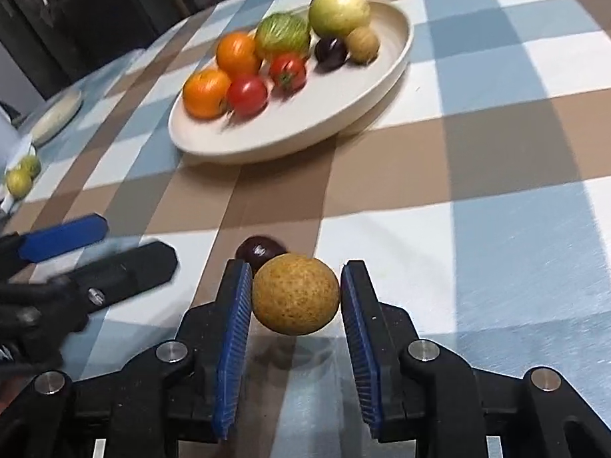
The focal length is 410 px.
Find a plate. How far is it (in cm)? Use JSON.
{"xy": [69, 103], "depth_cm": 92.5}
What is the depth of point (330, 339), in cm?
15.8
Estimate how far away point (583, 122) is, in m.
0.173
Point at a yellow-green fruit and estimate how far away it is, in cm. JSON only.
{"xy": [295, 289], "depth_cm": 11.8}
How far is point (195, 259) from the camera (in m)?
0.227
